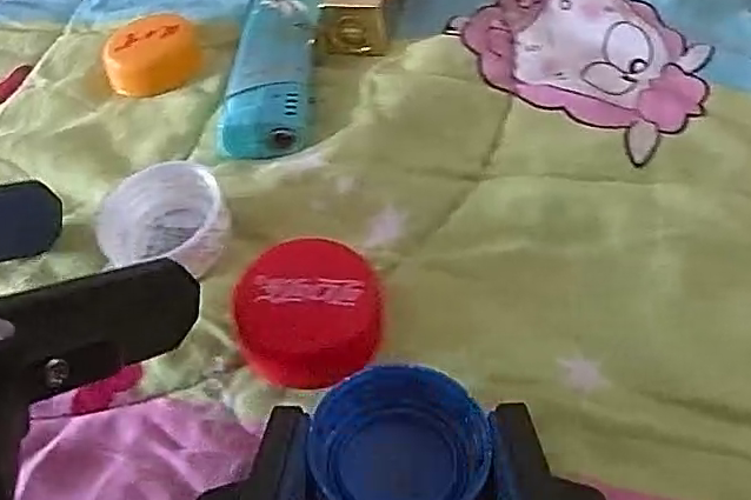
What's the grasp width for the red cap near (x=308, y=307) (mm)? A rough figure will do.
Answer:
Approx. 29 millimeters
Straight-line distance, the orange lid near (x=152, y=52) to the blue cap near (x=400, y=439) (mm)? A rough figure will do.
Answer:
Approx. 142 millimeters
